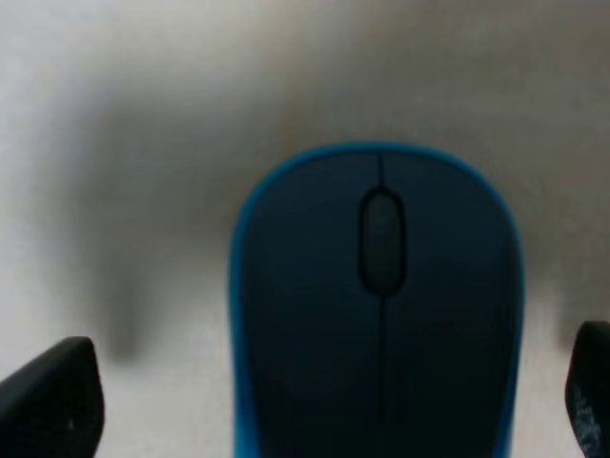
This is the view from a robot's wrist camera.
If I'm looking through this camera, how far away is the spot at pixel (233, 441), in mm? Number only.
137
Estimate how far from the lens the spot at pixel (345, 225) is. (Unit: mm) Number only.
111
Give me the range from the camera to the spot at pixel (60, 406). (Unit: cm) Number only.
10.5
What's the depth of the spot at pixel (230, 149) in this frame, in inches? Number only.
4.9
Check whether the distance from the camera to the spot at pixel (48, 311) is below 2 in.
nope
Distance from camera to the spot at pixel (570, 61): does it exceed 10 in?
nope
